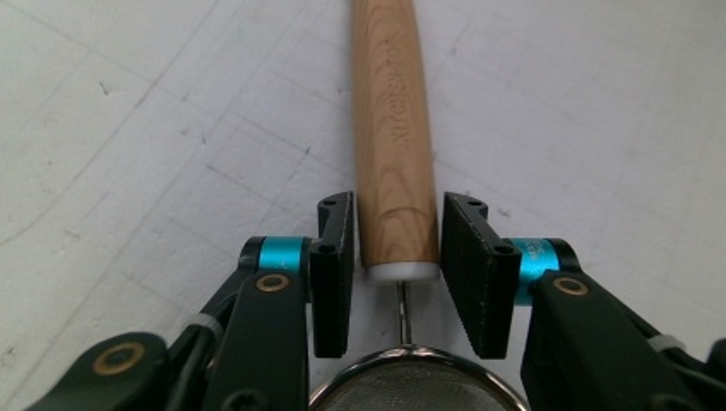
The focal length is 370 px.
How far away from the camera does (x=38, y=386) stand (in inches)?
3.85

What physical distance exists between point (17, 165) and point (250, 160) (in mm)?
70

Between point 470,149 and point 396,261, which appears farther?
point 470,149

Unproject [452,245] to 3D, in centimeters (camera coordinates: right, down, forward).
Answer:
(2.0, 0.9, 8.4)

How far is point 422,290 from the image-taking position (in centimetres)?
10.9

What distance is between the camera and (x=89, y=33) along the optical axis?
0.413 feet

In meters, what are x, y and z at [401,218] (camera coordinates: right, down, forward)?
(0.009, 0.003, 0.084)

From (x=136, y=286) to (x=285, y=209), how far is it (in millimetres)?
47

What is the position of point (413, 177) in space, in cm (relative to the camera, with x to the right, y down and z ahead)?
(1.2, -0.7, 8.8)

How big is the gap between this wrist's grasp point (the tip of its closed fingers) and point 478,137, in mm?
44

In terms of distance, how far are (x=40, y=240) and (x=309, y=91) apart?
0.302 feet

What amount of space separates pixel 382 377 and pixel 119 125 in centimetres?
11.0

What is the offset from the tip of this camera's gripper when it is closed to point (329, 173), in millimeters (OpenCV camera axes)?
(-20, -18, 5)

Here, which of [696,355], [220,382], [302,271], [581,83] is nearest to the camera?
[220,382]

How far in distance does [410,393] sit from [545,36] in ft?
0.433

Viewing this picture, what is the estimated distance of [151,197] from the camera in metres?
0.113

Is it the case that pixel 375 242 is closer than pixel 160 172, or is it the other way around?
pixel 375 242

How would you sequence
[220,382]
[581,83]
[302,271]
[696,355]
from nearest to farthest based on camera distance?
1. [220,382]
2. [302,271]
3. [696,355]
4. [581,83]

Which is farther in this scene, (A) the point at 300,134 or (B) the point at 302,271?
(A) the point at 300,134

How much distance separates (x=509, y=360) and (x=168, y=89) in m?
0.132

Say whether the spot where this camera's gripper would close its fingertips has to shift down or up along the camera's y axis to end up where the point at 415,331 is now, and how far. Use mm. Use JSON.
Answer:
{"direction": "down", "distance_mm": 29}

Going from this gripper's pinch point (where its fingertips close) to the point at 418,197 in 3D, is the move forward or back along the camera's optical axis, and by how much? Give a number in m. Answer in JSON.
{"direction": "back", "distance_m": 0.027}

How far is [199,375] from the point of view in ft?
0.182

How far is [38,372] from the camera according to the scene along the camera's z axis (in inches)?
3.88

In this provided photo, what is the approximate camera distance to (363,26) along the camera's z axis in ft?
0.358

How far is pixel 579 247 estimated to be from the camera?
11.8 centimetres

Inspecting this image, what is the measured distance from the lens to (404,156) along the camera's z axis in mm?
89
